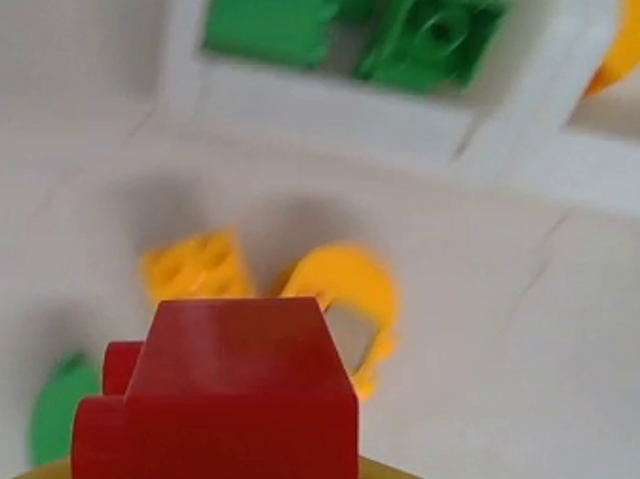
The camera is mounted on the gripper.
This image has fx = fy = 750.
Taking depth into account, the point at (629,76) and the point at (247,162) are six inches apart.
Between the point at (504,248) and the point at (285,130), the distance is four inches.
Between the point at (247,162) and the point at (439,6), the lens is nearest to the point at (439,6).
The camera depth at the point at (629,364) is twelve inches.
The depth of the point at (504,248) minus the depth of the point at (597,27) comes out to three inches.
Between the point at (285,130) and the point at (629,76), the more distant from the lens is the point at (629,76).
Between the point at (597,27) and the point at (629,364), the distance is six inches.
